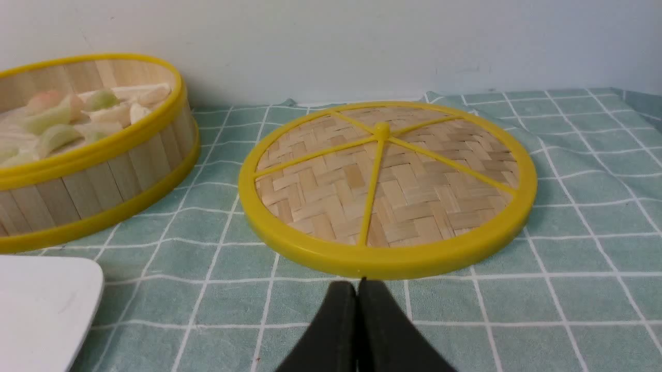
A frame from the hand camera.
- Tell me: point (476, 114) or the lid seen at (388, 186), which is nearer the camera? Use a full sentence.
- Of point (476, 114) and the lid seen at (388, 186), nearest the camera position is the lid seen at (388, 186).
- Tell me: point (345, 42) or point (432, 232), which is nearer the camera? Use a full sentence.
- Of point (345, 42) and point (432, 232), nearest the camera position is point (432, 232).
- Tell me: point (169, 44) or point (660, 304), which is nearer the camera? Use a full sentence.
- Of point (169, 44) and point (660, 304), nearest the camera position is point (660, 304).
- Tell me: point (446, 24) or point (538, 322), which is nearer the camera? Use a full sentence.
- Of point (446, 24) and point (538, 322), nearest the camera position is point (538, 322).
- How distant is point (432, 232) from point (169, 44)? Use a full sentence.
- distance from point (169, 44) to point (432, 232) is roughly 34.9 centimeters
